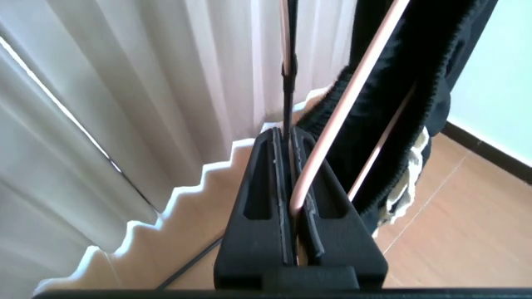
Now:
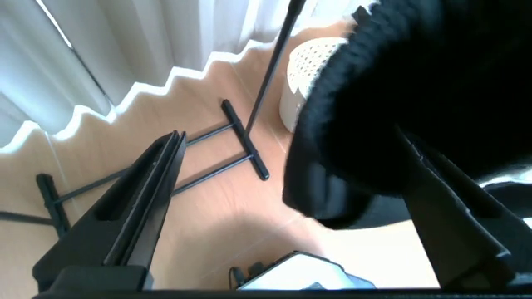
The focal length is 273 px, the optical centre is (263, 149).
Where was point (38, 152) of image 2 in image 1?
[100, 273]
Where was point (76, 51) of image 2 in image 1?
[124, 174]
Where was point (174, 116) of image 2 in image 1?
[213, 208]
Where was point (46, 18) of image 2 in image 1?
[101, 155]
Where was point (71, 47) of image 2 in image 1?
[120, 172]
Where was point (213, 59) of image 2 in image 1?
[236, 149]
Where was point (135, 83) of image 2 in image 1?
[175, 188]
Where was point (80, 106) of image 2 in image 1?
[131, 222]
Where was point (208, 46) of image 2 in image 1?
[229, 139]
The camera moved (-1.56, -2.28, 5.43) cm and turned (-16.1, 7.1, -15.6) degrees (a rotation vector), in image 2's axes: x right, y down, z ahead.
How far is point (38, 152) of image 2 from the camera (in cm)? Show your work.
Same point in image 1: (100, 273)
Lens distortion: small
Corrected for the turn = (100, 273) rotated by (16.1, -7.1, 15.6) degrees = (44, 144)
Parallax in y = 144 - 152 = -8 px, too small to triangulate
Estimated depth ≈ 100.2 cm
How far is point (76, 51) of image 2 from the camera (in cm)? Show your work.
Same point in image 1: (124, 174)
Lens distortion: small
Corrected for the turn = (124, 174) rotated by (16.1, -7.1, 15.6) degrees = (82, 48)
Parallax in x = 82 - 76 = 6 px, too small to triangulate
Estimated depth ≈ 77.7 cm
